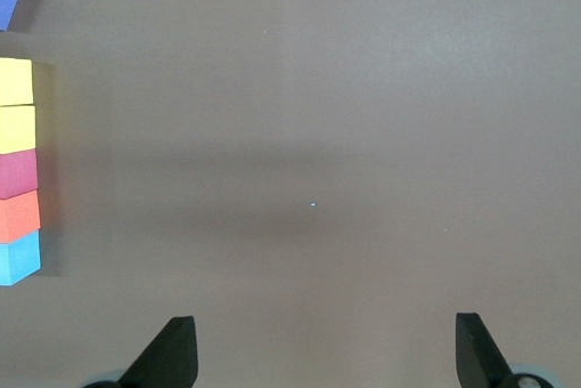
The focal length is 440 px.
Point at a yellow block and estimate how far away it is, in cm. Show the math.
Pixel: (9, 74)
Endpoints: (10, 58), (10, 104)
Apparent span = 104 - 58 = 46 px
Real span ≈ 5.9 cm
Depth = focal length × real span / apparent span = 440 × 5.9 / 46 = 56.4 cm
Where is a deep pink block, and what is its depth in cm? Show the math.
Pixel: (13, 171)
Endpoints: (11, 153), (13, 195)
Apparent span = √((13 - 11)² + (195 - 153)²) = 42 px
Real span ≈ 5.7 cm
Depth = focal length × real span / apparent span = 440 × 5.7 / 42 = 59.7 cm
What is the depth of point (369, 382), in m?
0.684
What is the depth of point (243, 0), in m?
0.589
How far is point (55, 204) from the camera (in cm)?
63.8
